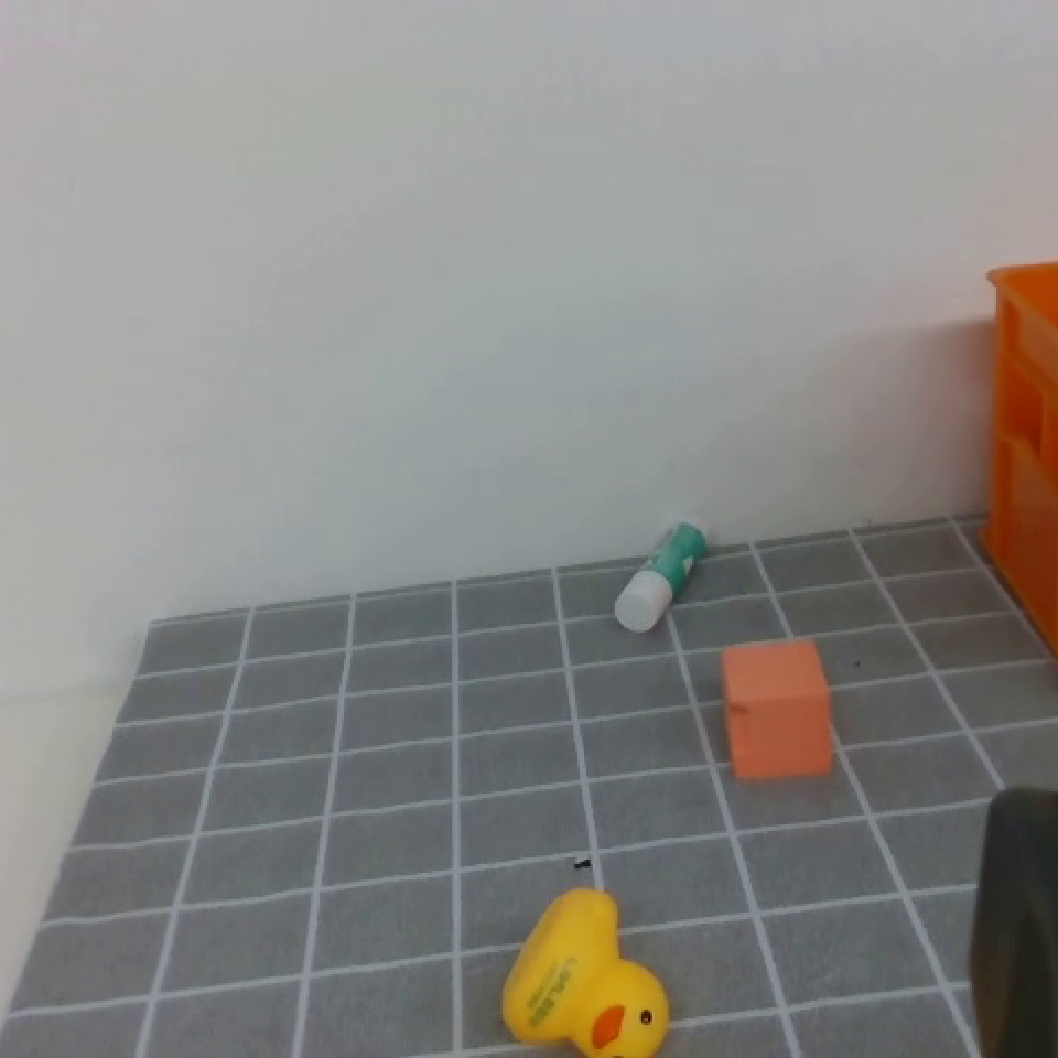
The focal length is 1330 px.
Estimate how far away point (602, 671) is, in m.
0.580
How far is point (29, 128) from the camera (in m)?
0.548
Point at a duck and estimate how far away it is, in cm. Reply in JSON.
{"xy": [585, 984], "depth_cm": 37.6}
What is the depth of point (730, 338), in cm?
61.4
